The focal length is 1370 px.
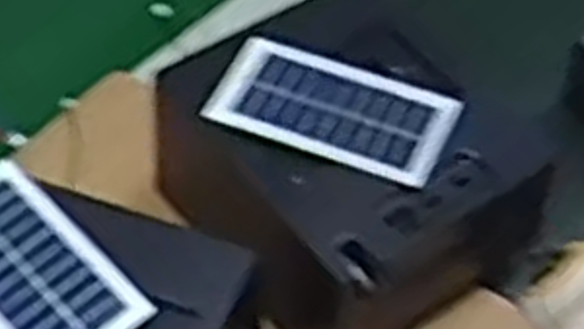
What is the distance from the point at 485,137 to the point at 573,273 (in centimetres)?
10.9

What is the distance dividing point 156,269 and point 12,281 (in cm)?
5.6

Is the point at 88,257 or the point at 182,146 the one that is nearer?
the point at 88,257

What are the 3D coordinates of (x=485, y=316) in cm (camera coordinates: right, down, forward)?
(8.7, 6.8, 61.1)

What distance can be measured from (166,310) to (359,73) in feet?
0.47

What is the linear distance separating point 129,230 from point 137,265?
1.8 centimetres

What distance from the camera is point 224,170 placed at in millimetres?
573

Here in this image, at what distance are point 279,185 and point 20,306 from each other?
0.382ft

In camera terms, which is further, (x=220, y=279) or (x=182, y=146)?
(x=182, y=146)

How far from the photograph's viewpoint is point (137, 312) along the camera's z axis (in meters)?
0.52

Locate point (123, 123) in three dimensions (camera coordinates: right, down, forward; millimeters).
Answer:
(-84, -20, 685)

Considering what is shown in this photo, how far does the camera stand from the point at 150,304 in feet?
1.72

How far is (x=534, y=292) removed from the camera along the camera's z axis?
492mm

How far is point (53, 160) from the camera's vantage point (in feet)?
2.29

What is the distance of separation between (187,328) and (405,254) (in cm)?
9.2

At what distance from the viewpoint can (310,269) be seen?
0.54 metres

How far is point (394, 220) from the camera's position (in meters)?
0.55

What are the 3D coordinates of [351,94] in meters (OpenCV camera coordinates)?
(0.025, -0.030, 0.588)

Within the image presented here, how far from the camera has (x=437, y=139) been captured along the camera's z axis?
0.57 m

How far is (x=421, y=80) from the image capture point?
1.947ft
